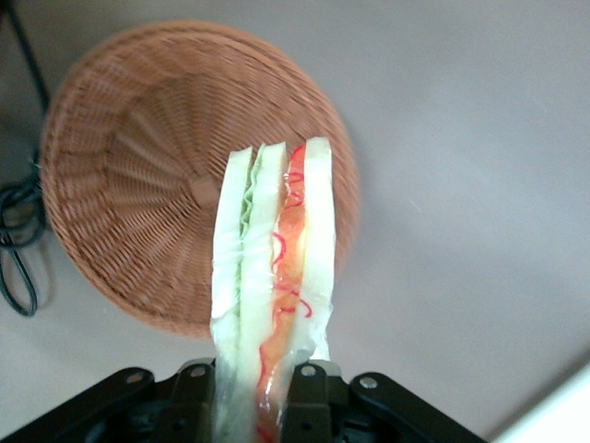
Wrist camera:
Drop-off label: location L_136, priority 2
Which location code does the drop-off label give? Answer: The drop-off label gives the location L_136.
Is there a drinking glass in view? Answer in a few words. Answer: No, there isn't.
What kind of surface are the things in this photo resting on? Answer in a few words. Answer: A plain, light grey surface
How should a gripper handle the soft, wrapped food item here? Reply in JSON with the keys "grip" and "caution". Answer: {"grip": "light and even, on both sides", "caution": "avoid squeezing hard, as the soft food could be crushed"}
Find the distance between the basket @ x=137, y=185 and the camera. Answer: The basket @ x=137, y=185 has a depth from the camera of 371 millimeters.
